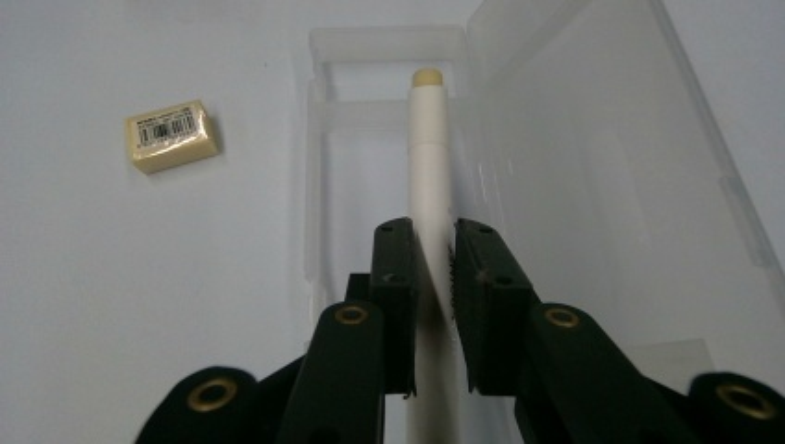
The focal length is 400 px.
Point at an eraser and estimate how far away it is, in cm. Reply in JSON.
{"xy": [171, 135], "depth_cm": 16.8}
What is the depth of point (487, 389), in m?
0.073
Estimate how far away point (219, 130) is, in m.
0.184
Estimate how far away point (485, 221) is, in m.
0.171
